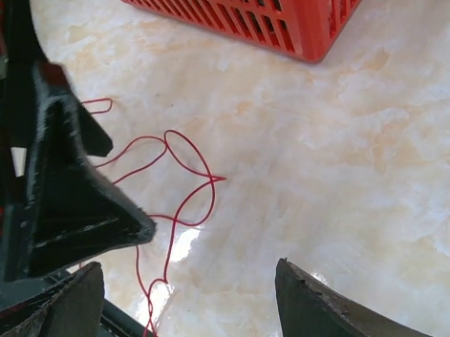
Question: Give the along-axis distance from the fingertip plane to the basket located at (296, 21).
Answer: 189 millimeters

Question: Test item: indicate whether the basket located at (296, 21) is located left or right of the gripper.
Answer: right

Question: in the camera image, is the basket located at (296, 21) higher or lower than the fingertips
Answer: higher

